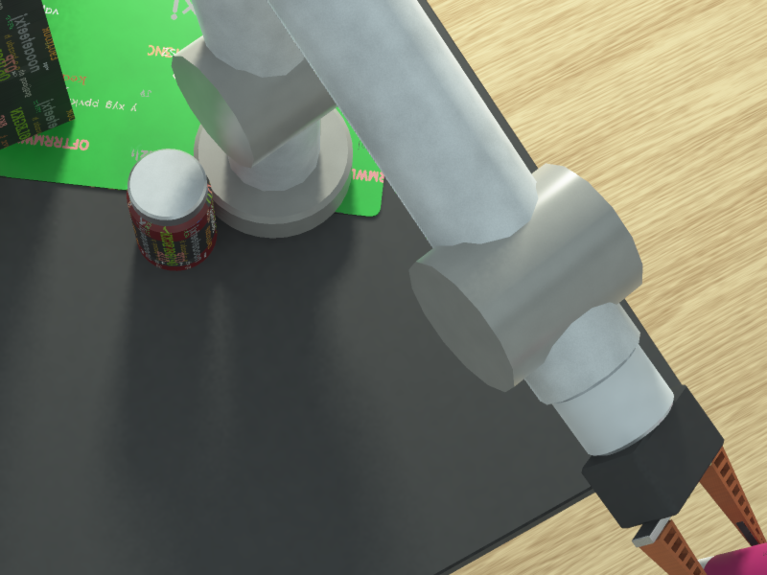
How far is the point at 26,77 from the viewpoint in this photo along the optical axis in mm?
1250

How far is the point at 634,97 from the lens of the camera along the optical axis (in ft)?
7.437

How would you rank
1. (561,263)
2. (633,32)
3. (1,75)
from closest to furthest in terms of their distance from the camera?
(561,263)
(1,75)
(633,32)

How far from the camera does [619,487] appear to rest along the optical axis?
99.2 centimetres

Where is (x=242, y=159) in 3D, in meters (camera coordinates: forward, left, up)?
(1.182, 0.103, 0.093)

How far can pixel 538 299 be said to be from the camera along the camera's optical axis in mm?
946

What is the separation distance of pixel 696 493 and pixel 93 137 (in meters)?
1.034

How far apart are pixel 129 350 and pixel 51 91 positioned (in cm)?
21.5

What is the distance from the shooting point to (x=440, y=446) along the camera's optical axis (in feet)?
4.098

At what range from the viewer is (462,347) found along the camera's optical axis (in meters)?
1.003

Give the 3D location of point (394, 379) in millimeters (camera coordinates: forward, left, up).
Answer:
(1268, -9, -71)

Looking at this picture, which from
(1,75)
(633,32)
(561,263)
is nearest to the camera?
(561,263)

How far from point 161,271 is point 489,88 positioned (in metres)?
1.055

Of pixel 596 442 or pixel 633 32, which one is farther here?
pixel 633 32

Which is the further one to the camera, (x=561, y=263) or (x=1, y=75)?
(x=1, y=75)

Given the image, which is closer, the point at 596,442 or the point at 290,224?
the point at 596,442

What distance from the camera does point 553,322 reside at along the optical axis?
95.5cm

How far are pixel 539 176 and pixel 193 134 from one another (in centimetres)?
43.5

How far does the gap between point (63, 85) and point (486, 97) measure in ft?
1.145

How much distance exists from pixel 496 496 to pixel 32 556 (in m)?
0.350

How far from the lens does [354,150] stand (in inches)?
52.72

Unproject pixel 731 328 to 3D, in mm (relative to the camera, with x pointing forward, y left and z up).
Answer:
(2142, -458, -54)

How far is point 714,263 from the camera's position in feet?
7.141
